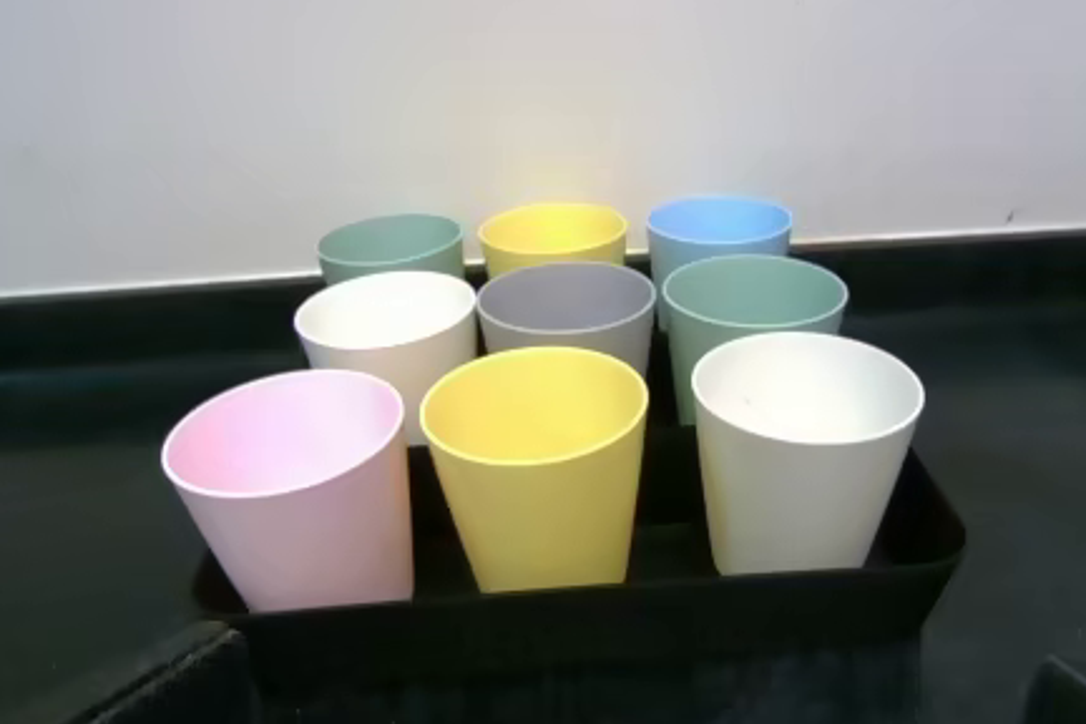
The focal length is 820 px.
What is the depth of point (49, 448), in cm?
42.0
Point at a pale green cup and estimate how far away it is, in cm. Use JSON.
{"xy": [737, 297], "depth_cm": 36.6}
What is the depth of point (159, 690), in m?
0.081
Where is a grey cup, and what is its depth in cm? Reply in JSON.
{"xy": [569, 302], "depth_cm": 35.8}
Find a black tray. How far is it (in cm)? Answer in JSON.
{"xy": [680, 614], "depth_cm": 26.6}
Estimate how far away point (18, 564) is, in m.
0.346
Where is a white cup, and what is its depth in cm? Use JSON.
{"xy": [808, 398], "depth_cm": 29.5}
